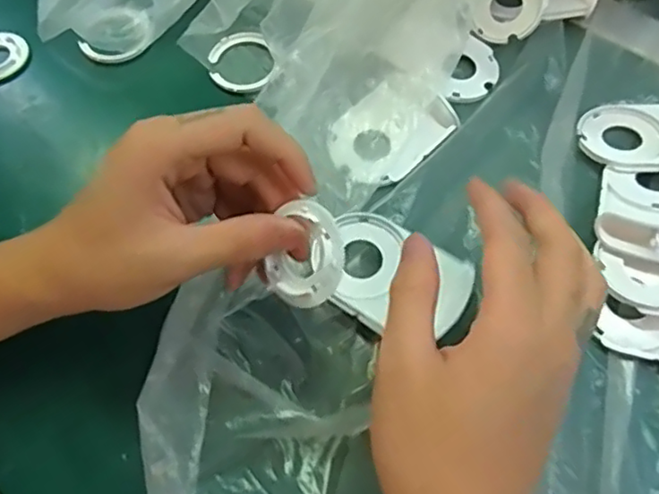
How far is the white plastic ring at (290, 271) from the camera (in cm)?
25.9
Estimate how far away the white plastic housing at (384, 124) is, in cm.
37.8
